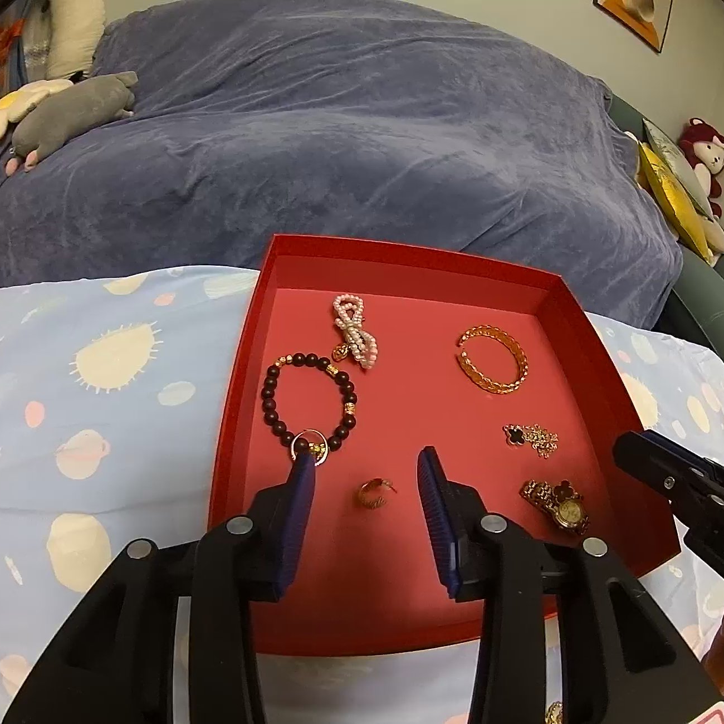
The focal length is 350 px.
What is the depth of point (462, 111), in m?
0.777
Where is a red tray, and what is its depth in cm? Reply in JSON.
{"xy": [422, 267], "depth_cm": 25.2}
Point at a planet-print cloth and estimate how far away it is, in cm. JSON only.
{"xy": [88, 389], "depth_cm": 17.2}
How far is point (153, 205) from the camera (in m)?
0.538
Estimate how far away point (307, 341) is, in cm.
23.1
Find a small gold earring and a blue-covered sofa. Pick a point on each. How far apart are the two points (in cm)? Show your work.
Small gold earring: at (376, 493), depth ~ 17.4 cm
Blue-covered sofa: at (338, 138), depth ~ 56.9 cm
Offset across the image ~ 53.4 cm
Depth offset = 56.9 - 17.4 = 39.5 cm
Straight-line distance = sqrt(offset across the image**2 + depth offset**2) = sqrt(53.4**2 + 39.5**2) = 66.4 cm
